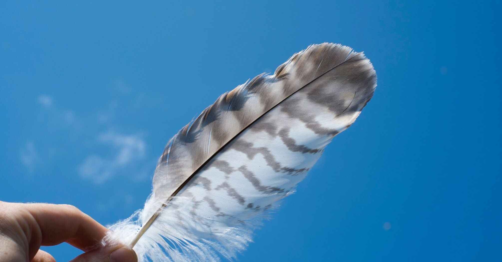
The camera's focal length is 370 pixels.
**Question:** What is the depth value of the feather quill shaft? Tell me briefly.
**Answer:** The range from the camera to the feather quill shaft is 20.8 cm.

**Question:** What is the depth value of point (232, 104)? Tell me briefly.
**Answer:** The range from the camera to point (232, 104) is 20.9 cm.

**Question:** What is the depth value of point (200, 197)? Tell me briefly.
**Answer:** The range from the camera to point (200, 197) is 20.5 cm.

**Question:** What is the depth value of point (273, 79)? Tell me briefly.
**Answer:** The range from the camera to point (273, 79) is 20.8 cm.

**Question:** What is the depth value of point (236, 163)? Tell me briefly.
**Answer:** The range from the camera to point (236, 163) is 20.8 cm.

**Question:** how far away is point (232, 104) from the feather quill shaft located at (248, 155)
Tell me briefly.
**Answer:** Going straight from the feather quill shaft located at (248, 155) to point (232, 104) covers 3.0 cm.

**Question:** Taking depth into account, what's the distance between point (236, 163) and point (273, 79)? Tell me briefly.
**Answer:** Point (236, 163) and point (273, 79) sit about 5.1 cm from each other.

